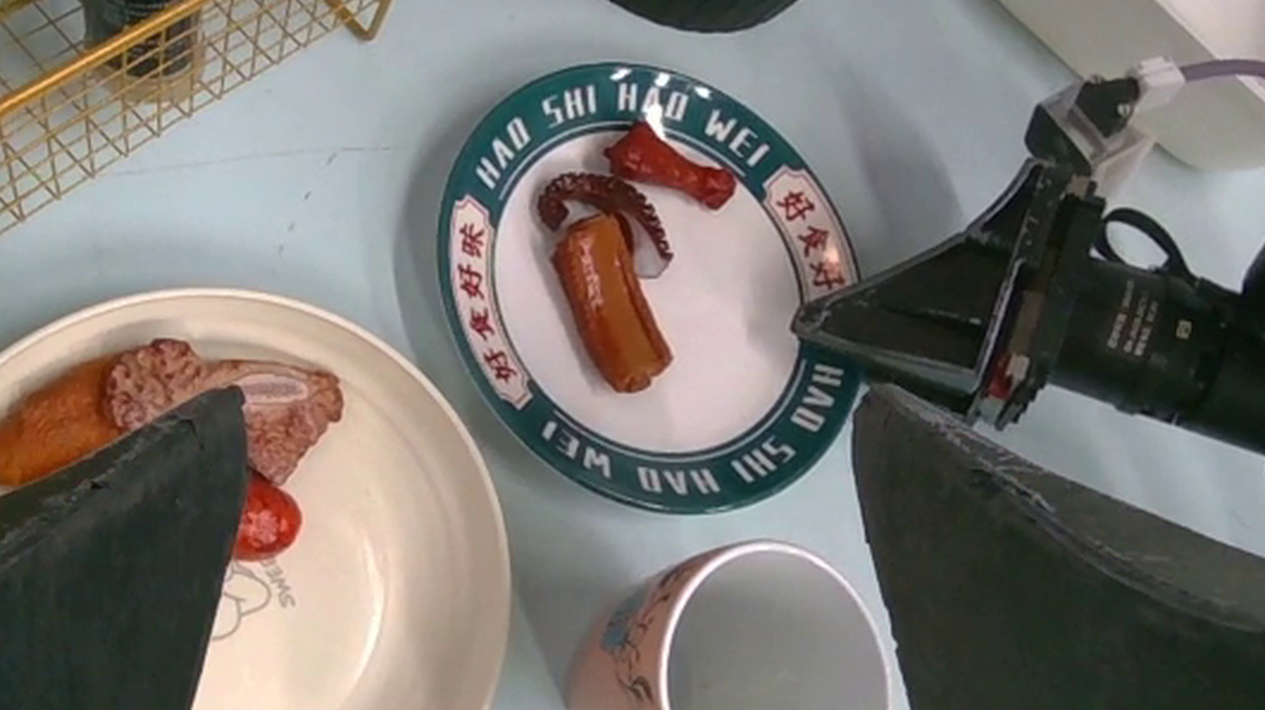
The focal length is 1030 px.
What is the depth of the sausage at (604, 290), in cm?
42.8
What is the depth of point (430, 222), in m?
0.424
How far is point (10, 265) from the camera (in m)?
0.357
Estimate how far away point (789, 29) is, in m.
0.541
